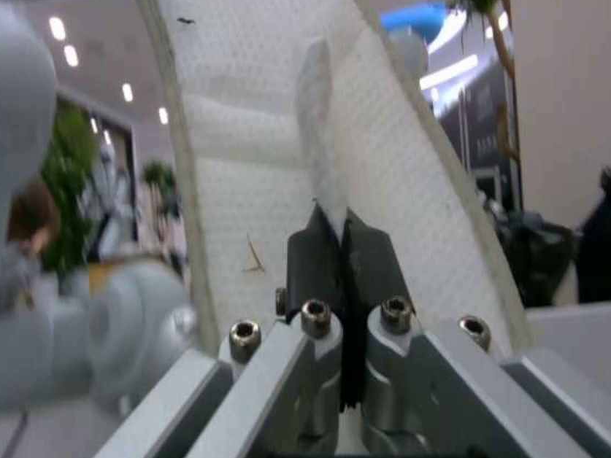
<question>Is pixel <536, 57> in front of pixel <596, 68>, as seen from the camera? Reply YES or NO.</question>
<answer>NO</answer>
<question>Give the 3D distance separating pixel <565, 32> and pixel <603, 162>.</question>
<answer>around 0.39 m</answer>
<question>Pixel <596, 68> from pixel <555, 22>, distance?</question>
<answer>around 0.24 m</answer>
<question>Which has the lower depth value, pixel <561, 324> or pixel <603, 162>?</question>
<answer>pixel <561, 324></answer>
<question>What's the distance to pixel <552, 183> from the camera position?</question>
<answer>around 1.47 m</answer>
<question>How far away does pixel <565, 32> sit from the point where this was shot?</question>
<answer>around 1.32 m</answer>
